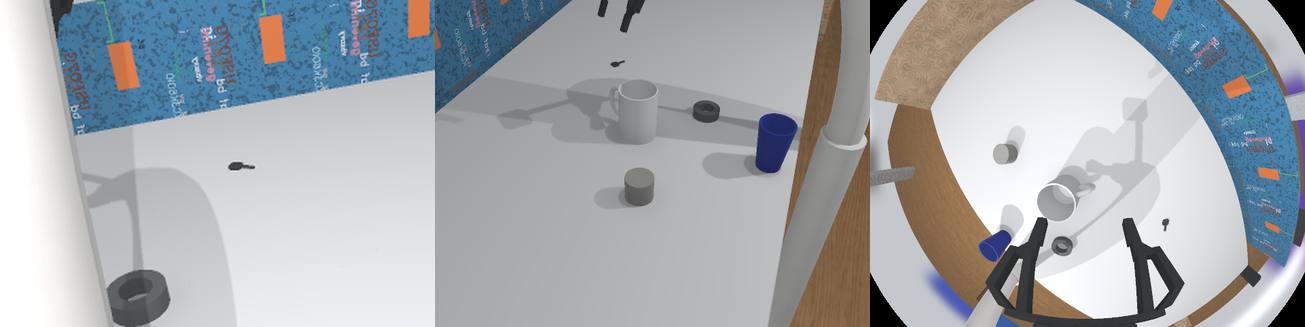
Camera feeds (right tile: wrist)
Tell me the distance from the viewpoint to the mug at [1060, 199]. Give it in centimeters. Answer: I'd estimate 36.0 cm.
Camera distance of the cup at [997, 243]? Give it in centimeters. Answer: It's 30.8 cm away.
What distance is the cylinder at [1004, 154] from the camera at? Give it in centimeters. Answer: The cylinder at [1004, 154] sits about 32.0 cm away.
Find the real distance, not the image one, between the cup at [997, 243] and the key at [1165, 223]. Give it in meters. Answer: Somewhere around 0.452 m.
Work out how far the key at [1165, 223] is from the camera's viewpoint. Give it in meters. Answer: Roughly 0.348 m.
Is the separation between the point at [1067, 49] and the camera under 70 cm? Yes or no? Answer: Yes.
